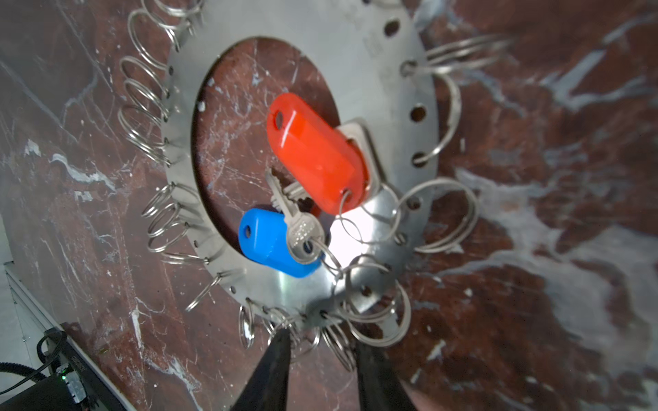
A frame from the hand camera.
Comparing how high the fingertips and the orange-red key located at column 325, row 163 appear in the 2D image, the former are lower.
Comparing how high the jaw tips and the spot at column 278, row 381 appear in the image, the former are higher.
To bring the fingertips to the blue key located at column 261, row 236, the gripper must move 2.5 cm to the left, 3.1 cm up and 2.4 cm forward.
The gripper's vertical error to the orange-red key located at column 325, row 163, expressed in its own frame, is 6.6 cm up.
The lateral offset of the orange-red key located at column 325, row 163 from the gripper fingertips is 0.3 cm to the right.
